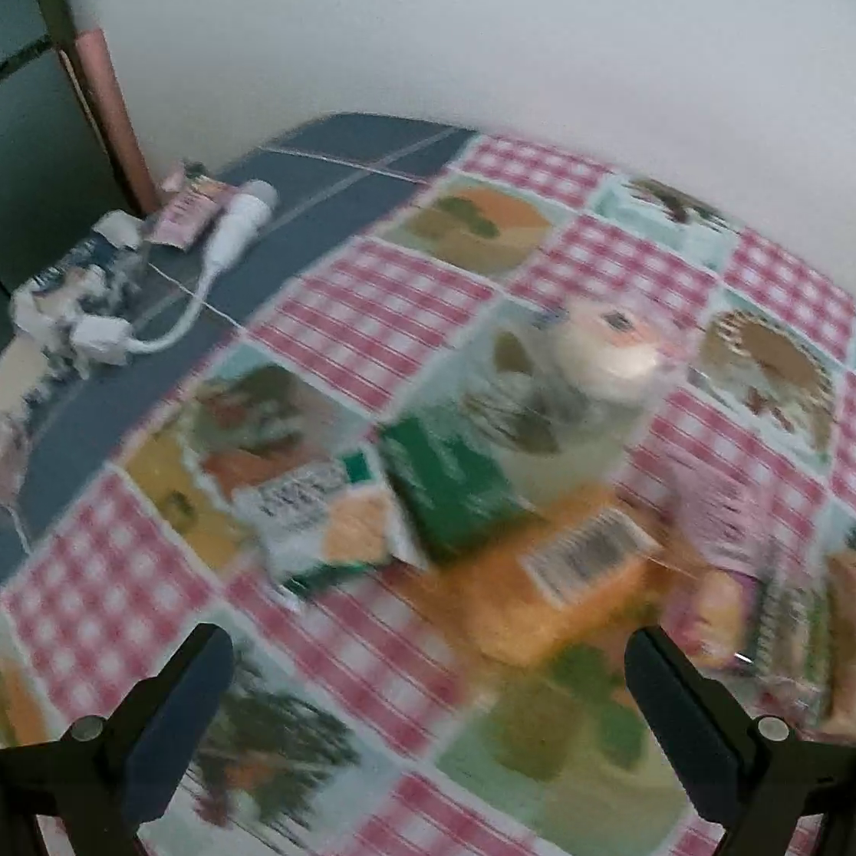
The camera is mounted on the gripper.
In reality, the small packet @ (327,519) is 2.5 in wide.
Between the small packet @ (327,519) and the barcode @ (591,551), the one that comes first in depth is the barcode.
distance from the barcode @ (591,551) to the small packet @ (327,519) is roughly 4.2 in
